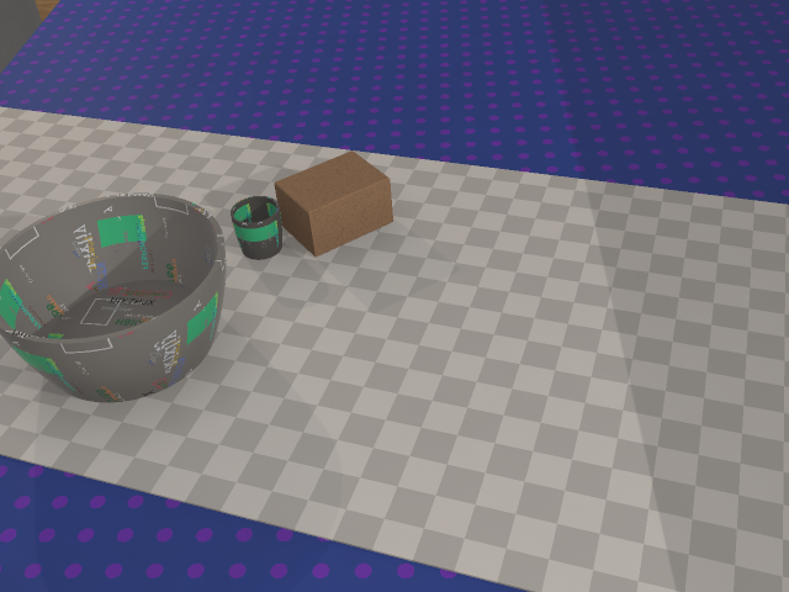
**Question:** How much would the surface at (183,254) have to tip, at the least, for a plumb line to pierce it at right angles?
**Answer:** 73°

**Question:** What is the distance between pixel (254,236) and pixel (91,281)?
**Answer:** 10.4 cm

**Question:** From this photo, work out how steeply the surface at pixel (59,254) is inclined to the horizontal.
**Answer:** 76°

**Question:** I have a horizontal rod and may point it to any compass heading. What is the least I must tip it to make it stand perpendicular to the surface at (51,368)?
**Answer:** 14°

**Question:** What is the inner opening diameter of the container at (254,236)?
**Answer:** 2.8 cm

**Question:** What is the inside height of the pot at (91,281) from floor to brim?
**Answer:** 5.4 cm

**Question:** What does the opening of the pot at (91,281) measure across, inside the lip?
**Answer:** 12.5 cm

